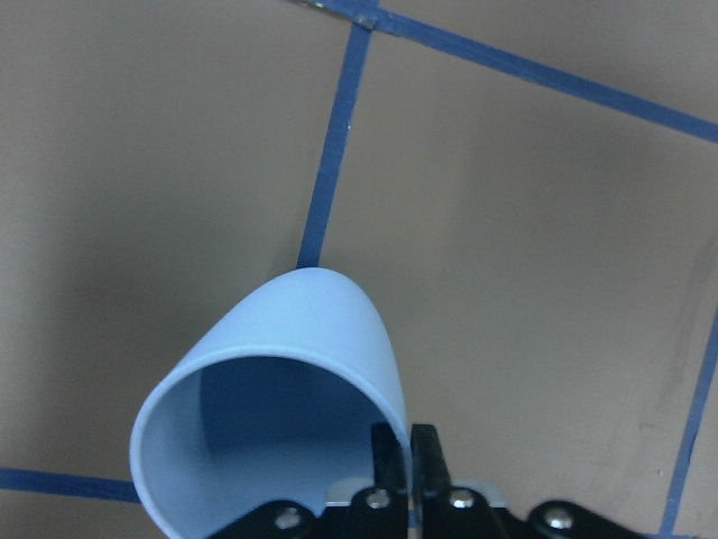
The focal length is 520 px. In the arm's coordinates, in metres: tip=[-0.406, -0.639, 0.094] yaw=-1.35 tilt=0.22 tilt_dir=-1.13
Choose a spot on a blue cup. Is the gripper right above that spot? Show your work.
Blue cup: at (295, 371)
Spot straight below the gripper: (368, 407)
Offset right in the picture ≈ -0.026 m
Offset up in the picture ≈ 0.007 m
Picture right, in the arm's axes = (cos(yaw), sin(yaw)) = (cos(-1.35), sin(-1.35)) = (0.219, -0.976)
Picture up, in the arm's axes = (-sin(yaw), cos(yaw)) = (0.976, 0.219)
Move = offset right * picture right + offset up * picture up = -0.026 * (0.219, -0.976) + 0.007 * (0.976, 0.219) = (0.001, 0.027) m
Goal = tip + move = (-0.406, -0.639) + (0.001, 0.027) = (-0.405, -0.612) m
Length of the move = sqrt(0.001^2 + 0.027^2) = 0.027 m
Lined up (within 0.02 m)? 0.027 >= 0.02, so no
